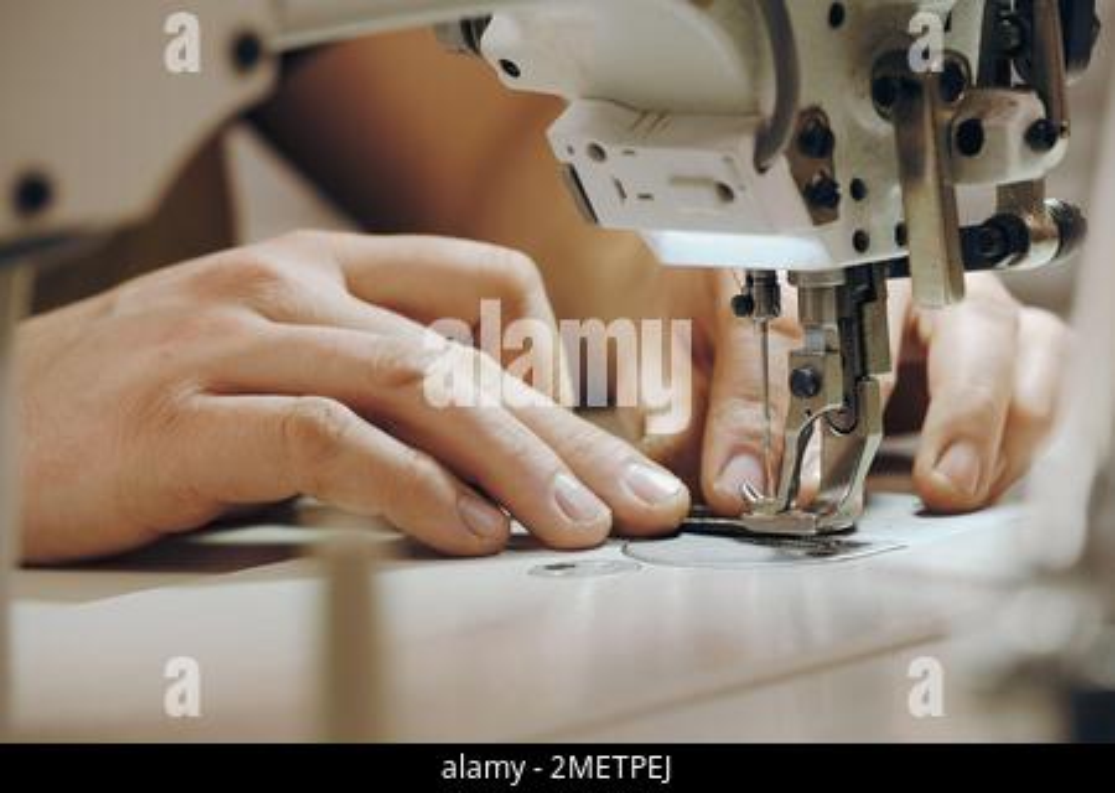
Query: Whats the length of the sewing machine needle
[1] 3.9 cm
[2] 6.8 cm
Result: 1
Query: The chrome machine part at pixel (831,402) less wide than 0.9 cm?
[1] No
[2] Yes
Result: 1
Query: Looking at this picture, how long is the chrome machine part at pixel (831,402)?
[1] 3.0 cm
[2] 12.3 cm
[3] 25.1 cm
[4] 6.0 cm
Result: 4
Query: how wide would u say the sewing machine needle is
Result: 0.1 cm
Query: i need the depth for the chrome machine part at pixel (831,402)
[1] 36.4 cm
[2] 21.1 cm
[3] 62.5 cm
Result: 3
